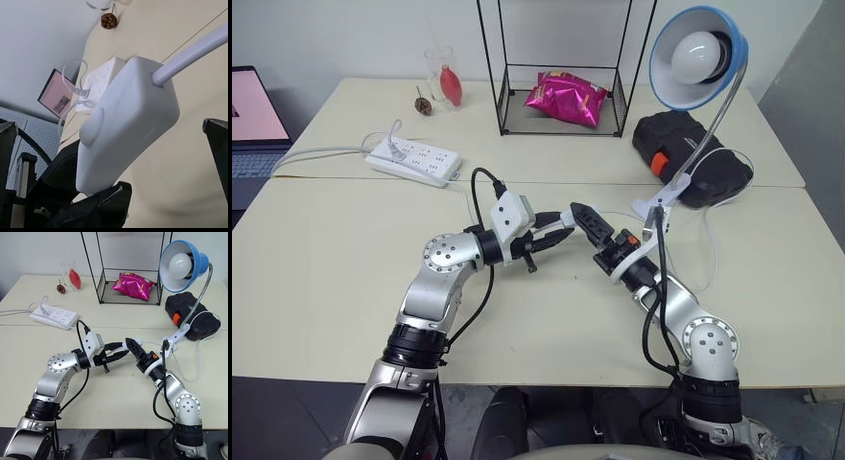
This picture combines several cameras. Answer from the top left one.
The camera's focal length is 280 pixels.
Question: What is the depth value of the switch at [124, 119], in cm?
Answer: 8.4

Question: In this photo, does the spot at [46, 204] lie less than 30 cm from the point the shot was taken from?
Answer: Yes.

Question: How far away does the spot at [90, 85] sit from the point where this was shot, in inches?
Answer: 20.4

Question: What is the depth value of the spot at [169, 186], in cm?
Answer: 24.2

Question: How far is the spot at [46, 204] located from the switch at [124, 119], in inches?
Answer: 3.7

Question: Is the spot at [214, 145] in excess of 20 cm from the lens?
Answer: No.

